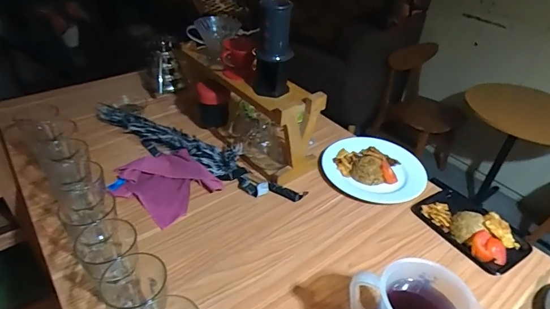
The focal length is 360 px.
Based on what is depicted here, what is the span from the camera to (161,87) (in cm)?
116.3

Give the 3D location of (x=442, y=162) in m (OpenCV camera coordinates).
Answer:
(1.271, 0.062, 2.711)

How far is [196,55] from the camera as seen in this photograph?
3.065ft

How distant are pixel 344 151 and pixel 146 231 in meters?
0.535

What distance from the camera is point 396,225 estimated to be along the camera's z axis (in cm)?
78.1

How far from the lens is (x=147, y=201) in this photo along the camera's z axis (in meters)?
0.789

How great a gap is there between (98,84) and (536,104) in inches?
79.53

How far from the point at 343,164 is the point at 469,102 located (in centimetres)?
145.6

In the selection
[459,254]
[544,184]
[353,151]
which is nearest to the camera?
[459,254]

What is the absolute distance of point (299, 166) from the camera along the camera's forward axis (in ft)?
2.864

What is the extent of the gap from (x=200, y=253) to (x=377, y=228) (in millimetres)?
377

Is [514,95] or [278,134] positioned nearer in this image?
[278,134]

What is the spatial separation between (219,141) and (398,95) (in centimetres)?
204.6

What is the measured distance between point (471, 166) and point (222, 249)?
2.443 meters

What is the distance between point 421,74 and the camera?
2598 millimetres

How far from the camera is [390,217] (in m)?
0.802

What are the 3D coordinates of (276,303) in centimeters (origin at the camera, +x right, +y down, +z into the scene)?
(0.2, 25.7, 62.0)

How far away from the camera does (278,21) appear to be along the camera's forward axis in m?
0.703

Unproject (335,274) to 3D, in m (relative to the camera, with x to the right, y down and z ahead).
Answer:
(0.113, 0.225, 0.673)

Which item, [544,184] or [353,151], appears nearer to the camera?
[353,151]

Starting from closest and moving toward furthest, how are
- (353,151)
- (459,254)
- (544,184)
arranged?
1. (459,254)
2. (353,151)
3. (544,184)

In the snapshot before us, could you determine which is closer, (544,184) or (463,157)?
(544,184)

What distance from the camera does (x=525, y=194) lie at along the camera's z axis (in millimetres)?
2275
